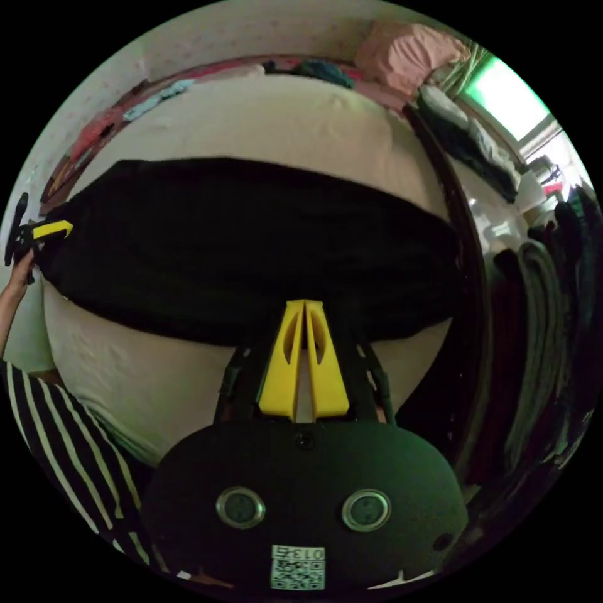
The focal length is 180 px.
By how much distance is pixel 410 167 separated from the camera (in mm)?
263

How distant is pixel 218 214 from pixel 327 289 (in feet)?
0.596

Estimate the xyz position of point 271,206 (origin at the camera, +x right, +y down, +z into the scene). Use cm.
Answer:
(-4.4, -13.8, 21.7)

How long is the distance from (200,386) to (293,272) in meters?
0.189

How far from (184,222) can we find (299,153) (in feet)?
0.719

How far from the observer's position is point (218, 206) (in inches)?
8.26

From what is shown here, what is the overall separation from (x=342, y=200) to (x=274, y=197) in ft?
0.320

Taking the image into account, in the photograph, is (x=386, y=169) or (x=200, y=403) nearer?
(x=200, y=403)

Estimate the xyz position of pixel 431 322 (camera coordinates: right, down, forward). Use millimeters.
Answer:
(196, 24, 227)

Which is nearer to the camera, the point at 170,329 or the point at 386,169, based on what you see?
the point at 170,329

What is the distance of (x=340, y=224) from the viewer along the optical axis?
0.221 metres

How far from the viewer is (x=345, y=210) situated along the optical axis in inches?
8.77

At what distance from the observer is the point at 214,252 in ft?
0.668

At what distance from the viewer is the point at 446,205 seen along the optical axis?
0.260 metres

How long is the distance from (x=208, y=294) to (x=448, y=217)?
1.474 feet

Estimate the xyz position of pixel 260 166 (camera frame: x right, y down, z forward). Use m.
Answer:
(-0.066, -0.215, 0.216)

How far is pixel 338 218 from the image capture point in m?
0.221

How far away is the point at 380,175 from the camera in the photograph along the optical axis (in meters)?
0.247

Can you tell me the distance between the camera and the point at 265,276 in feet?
0.679

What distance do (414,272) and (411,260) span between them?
1.8 cm
